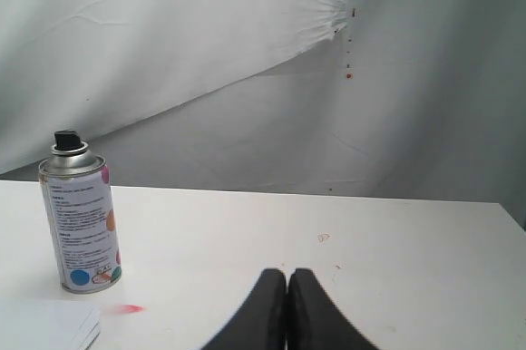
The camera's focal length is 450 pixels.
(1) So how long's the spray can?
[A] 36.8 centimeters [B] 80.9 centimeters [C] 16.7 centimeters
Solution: [C]
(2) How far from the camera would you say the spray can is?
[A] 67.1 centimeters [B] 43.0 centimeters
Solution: [B]
